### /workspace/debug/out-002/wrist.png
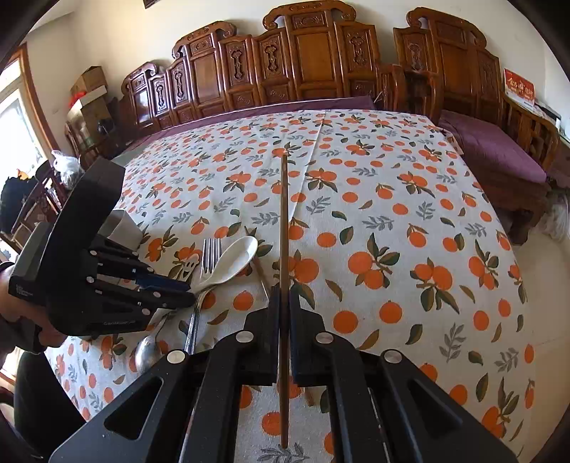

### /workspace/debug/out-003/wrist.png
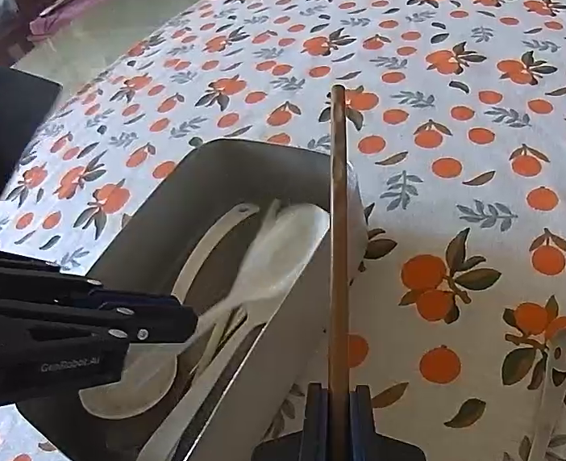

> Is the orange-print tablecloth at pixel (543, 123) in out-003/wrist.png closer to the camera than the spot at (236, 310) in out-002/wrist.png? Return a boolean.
False
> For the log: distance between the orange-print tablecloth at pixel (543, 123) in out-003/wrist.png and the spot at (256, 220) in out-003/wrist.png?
Approximately 22.8 cm.
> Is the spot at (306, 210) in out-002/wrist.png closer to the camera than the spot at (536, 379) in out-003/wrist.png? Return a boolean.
False
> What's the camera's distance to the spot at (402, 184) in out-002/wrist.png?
Approximately 27.2 cm.
